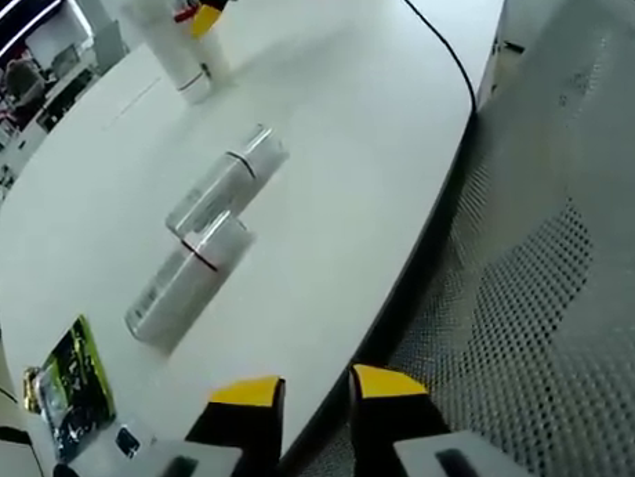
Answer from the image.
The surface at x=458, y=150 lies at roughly 22.9 cm from the camera.
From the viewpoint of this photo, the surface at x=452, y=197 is 22.0 cm away.
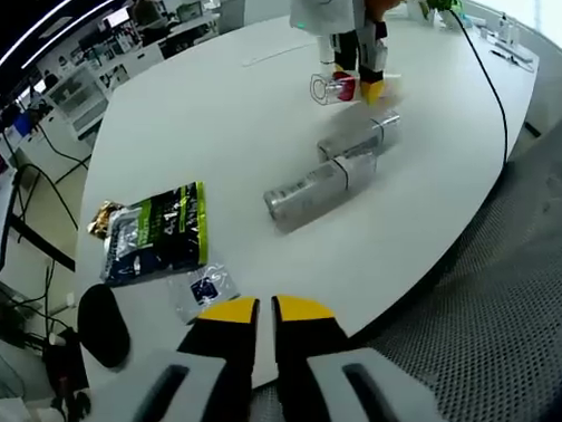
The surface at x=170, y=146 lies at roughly 35.3 cm from the camera.
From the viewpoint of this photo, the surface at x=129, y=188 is 31.3 cm away.
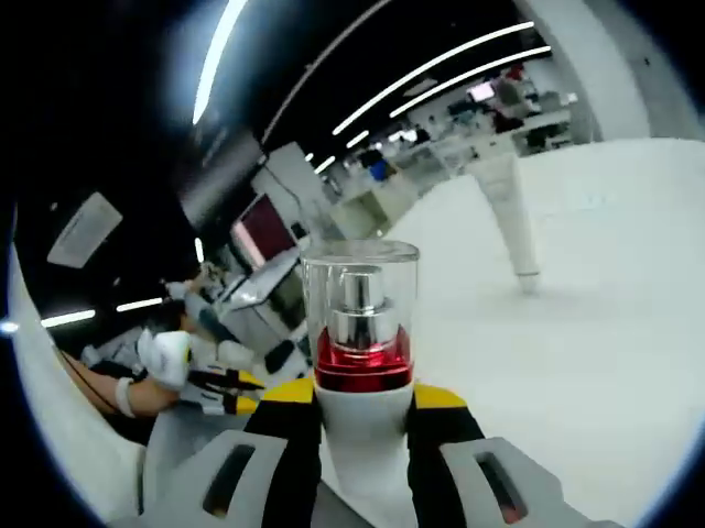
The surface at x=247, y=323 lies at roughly 167.5 cm from the camera.
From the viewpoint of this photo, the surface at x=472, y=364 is 24.3 cm away.
